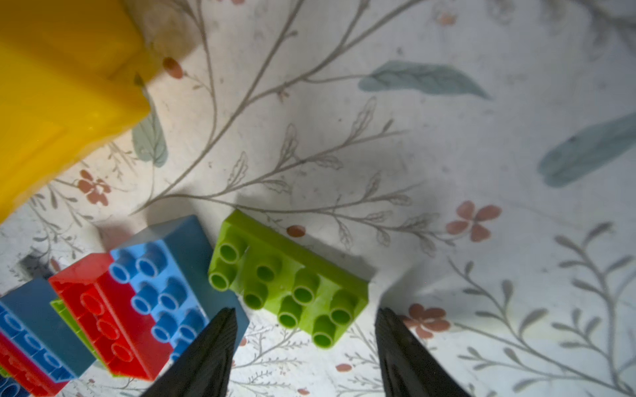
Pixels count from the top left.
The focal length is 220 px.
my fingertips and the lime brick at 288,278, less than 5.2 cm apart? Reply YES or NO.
YES.
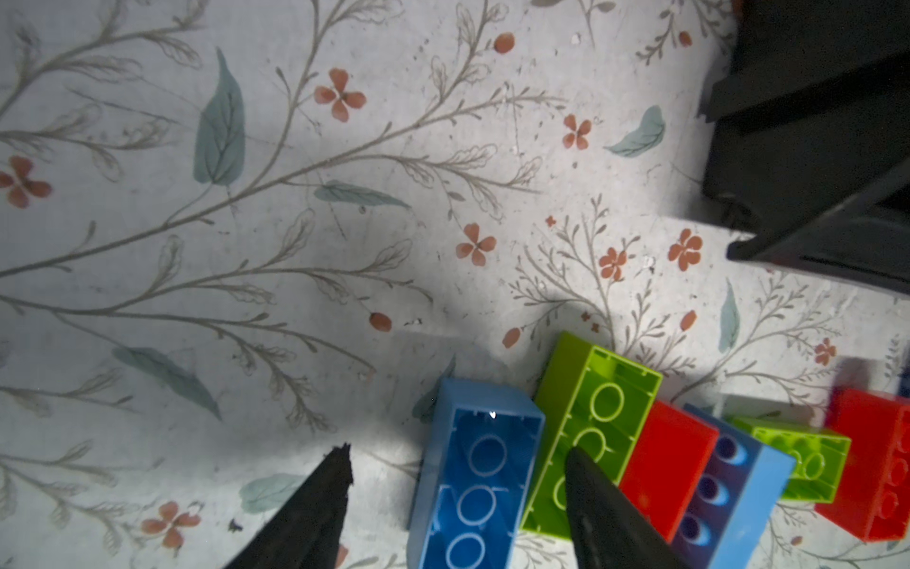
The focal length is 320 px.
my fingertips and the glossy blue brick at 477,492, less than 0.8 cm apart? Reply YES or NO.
NO.
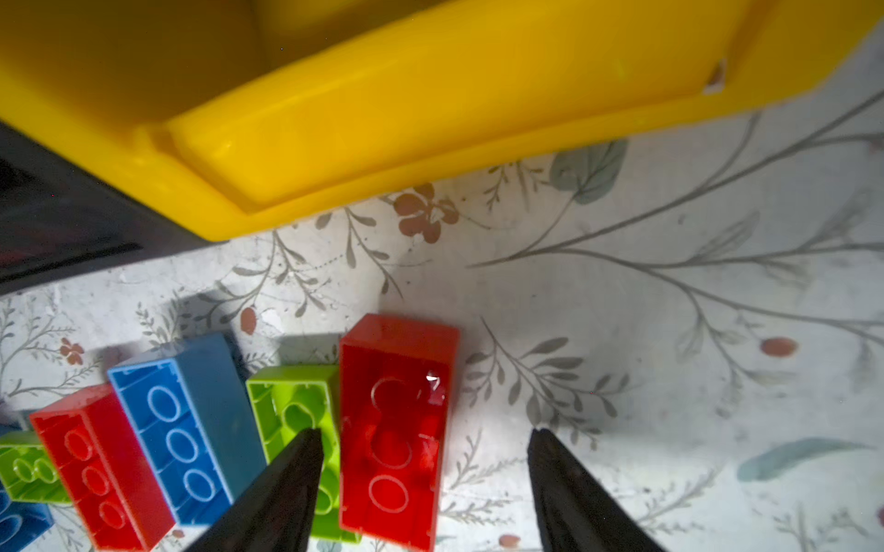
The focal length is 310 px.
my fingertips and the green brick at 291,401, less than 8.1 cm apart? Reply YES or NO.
YES.
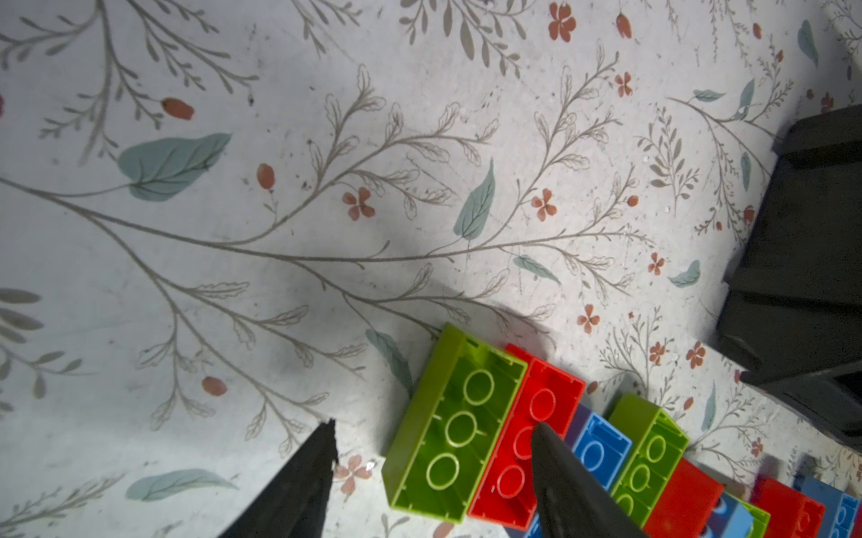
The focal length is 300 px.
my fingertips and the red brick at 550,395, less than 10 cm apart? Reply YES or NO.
YES.
